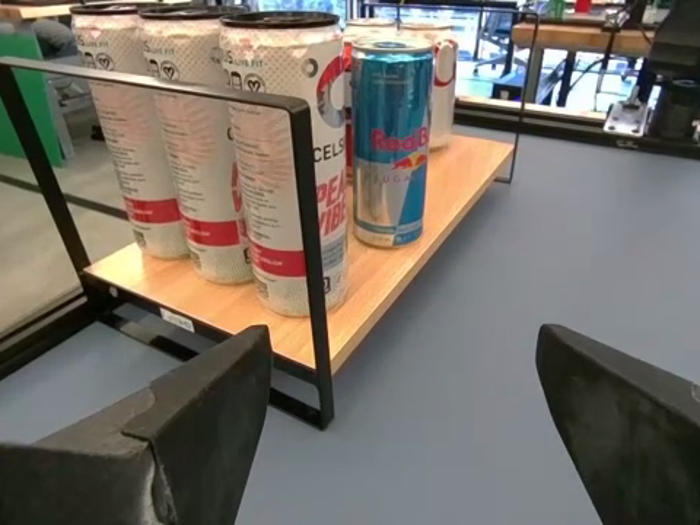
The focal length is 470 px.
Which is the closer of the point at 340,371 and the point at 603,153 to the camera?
the point at 340,371

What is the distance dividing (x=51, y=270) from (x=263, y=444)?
1.975 m

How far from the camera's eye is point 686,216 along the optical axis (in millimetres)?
518

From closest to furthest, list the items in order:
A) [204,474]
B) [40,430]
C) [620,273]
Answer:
[204,474] → [40,430] → [620,273]

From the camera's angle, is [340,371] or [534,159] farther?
[534,159]

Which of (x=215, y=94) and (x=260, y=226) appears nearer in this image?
(x=215, y=94)

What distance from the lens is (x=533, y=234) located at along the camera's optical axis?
1.590ft

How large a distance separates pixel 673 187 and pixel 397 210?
457mm

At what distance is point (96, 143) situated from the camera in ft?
10.803

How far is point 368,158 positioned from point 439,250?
17.3cm

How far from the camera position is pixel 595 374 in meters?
0.082

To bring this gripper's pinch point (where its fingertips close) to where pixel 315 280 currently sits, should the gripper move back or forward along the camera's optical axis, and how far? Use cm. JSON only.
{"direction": "forward", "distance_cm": 11.5}

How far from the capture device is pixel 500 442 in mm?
271

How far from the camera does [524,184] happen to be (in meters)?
0.594

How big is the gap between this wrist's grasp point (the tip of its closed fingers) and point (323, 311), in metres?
0.130

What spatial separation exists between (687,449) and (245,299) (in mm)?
265

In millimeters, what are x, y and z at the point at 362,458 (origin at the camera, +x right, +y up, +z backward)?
(7, -110, -262)

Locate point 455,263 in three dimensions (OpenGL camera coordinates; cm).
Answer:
(9.9, -0.1, -43.9)

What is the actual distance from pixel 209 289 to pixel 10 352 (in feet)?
0.487

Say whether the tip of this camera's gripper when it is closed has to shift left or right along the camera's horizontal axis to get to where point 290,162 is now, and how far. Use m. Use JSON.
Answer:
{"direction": "left", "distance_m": 0.040}

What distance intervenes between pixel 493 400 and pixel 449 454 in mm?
53

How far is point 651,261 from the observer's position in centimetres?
43.8

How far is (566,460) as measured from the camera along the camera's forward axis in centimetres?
26.0

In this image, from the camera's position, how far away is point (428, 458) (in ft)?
0.859

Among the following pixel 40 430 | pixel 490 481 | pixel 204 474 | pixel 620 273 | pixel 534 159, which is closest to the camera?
pixel 204 474

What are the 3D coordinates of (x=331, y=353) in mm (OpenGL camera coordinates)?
(-10, -51, -265)

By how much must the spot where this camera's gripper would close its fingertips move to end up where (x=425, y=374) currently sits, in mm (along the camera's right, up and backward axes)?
(38, -55, -209)
